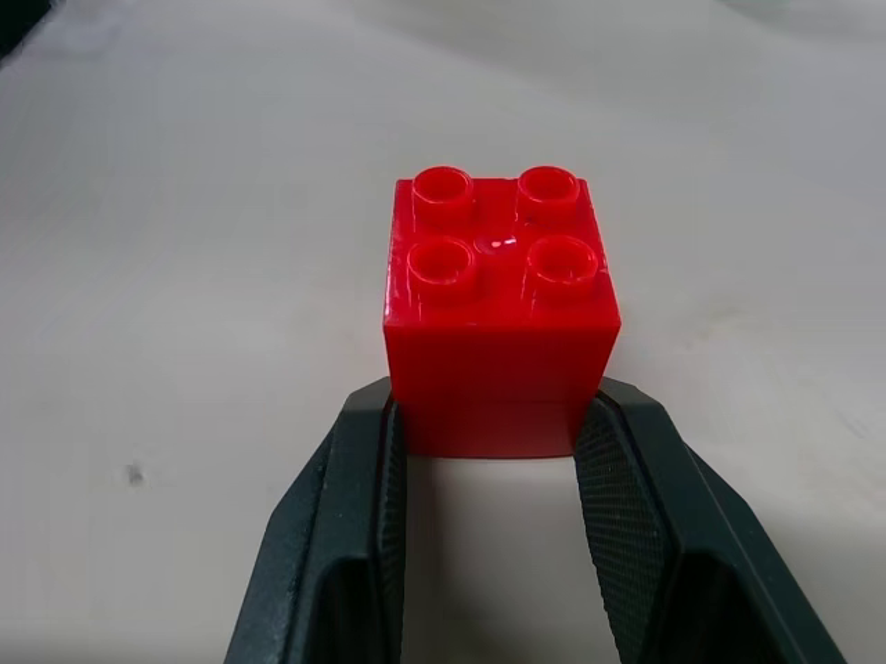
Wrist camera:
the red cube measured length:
46mm
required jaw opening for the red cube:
31mm
